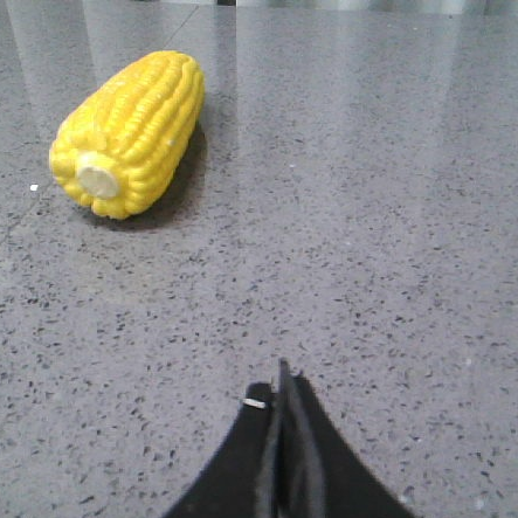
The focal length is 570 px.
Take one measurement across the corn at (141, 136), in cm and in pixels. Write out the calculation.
Actual size ≈ 5.3 cm
Edges: (96, 91), (175, 171)
Apparent size = √((175 − 96)² + (171 − 91)²) = 112 px
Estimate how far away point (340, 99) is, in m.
0.401
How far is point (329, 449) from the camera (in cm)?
8.5
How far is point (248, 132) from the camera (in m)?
0.352
